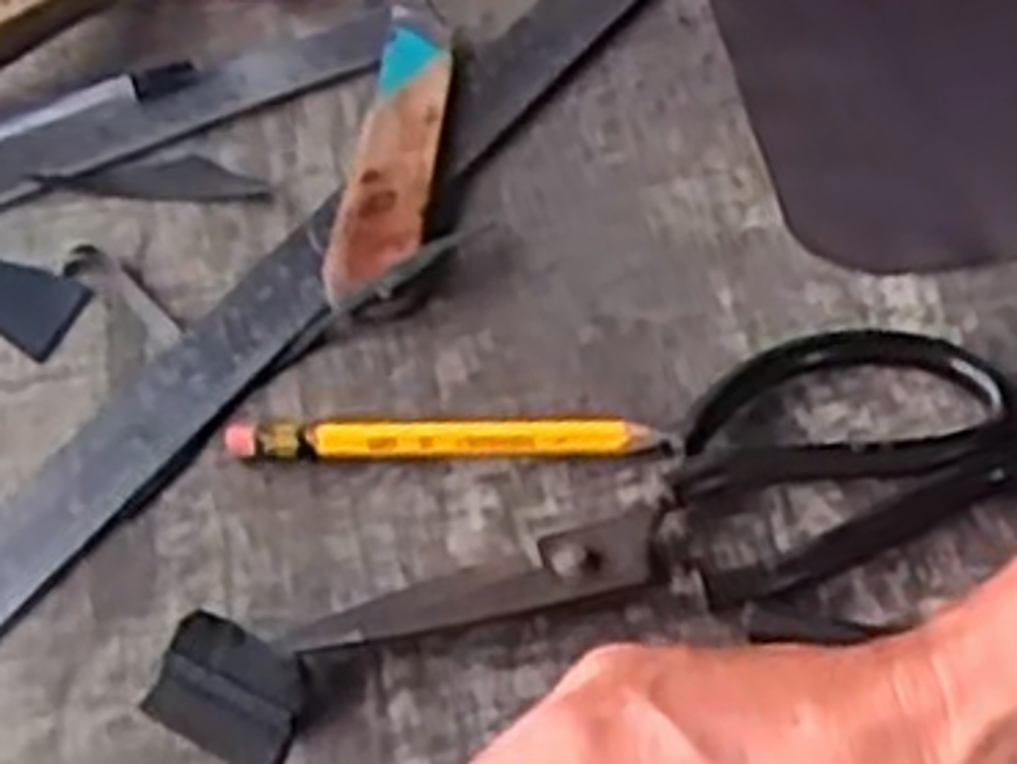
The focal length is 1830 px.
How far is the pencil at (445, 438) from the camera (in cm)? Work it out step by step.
Edges: (222, 441), (671, 441)
Real size across the line of sight ≈ 12.7 cm
Size in pixels = 671 - 222 = 449 px
Distance = focal length · real size / size in pixels = 1830 · 12.7 / 449 = 51.8 cm
